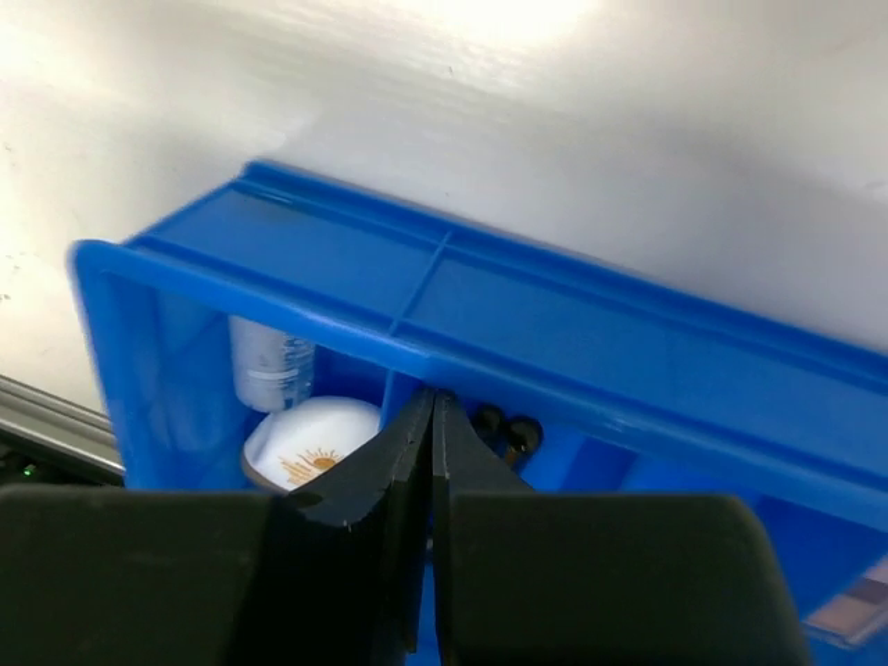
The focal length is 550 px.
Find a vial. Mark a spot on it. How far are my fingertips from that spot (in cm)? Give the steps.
Where the fingertips would meet: pixel (434, 399), depth ≈ 14.9 cm
Vial: pixel (272, 361), depth ≈ 22.0 cm
Forward = object depth - fingertip depth = 22.0 - 14.9 = 7.1 cm
Right of the fingertips ≈ -6.8 cm
Down from the fingertips ≈ -0.6 cm
Straight-line distance = √(forward² + right² + down²) = √(7.1² + (-6.8)² + (-0.6)²) = 9.8 cm
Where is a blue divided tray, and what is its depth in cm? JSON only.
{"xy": [658, 387], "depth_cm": 15.3}
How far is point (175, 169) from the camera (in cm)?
22.5
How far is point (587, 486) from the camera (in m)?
0.258
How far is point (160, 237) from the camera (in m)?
0.161
